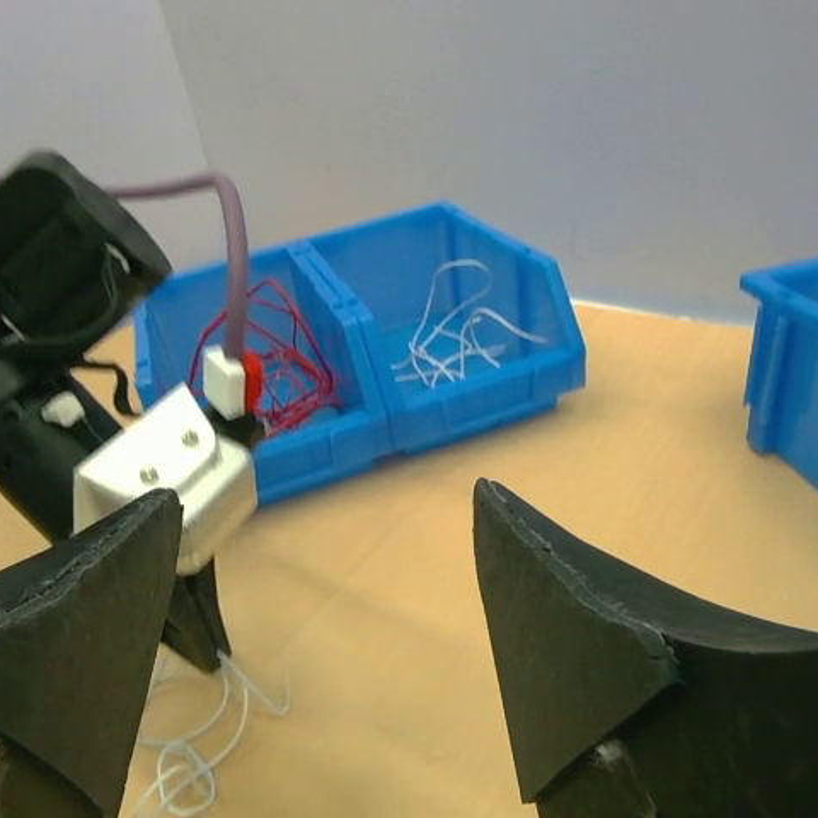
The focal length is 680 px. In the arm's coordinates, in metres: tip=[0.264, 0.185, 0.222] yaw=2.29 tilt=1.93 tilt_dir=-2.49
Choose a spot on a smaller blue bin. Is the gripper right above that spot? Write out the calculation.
Smaller blue bin: at (341, 442)
Going straight down, the gripper lands: below the image
Offset right in the image ≈ -0.028 m
Offset up in the image ≈ 0.267 m
Image right, in the arm's axes = (cos(yaw), sin(yaw)) = (cos(2.29), sin(2.29)) = (-0.659, 0.752)
Image up, in the arm's axes = (-sin(yaw), cos(yaw)) = (-0.752, -0.659)
Move = offset right × image right + offset up × image up = -0.028 × (-0.659, 0.752) + 0.267 × (-0.752, -0.659) = (-0.182, -0.197) m
Goal = tip + move = (0.264, 0.185) + (-0.182, -0.197) = (0.082, -0.012) m
Distance to move = √((-0.182)² + (-0.197)²) = 0.268 m
Lined up (within 0.02 m)? 0.268 ≥ 0.02, so no
